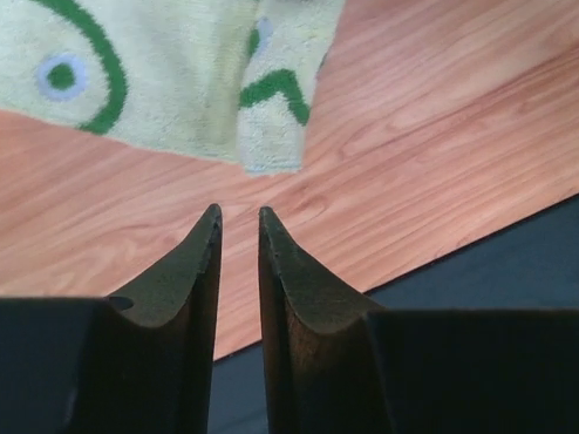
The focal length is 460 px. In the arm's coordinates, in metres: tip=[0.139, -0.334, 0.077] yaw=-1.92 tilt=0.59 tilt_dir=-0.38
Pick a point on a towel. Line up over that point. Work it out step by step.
Towel: at (99, 4)
Spot straight below the gripper: (239, 167)
Offset right in the picture ≈ -0.055 m
Offset up in the picture ≈ 0.070 m
Picture right, in the arm's axes = (cos(yaw), sin(yaw)) = (cos(-1.92), sin(-1.92)) = (-0.342, -0.940)
Picture up, in the arm's axes = (-sin(yaw), cos(yaw)) = (0.940, -0.342)
Move = offset right × picture right + offset up × picture up = -0.055 × (-0.342, -0.940) + 0.070 × (0.940, -0.342) = (0.085, 0.028) m
Goal = tip + move = (0.139, -0.334) + (0.085, 0.028) = (0.224, -0.306) m
Distance to move = √(0.085² + 0.028²) = 0.089 m
Lined up before the move (within 0.02 m)? 0.089 ≥ 0.02, so no
